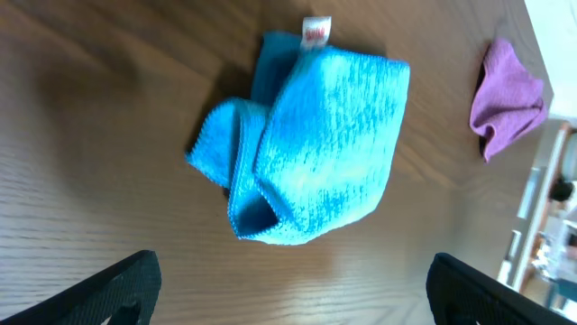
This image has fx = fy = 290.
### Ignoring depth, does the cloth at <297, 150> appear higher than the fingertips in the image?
yes

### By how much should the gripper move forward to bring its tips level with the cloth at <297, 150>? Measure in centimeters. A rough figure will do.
9 centimeters

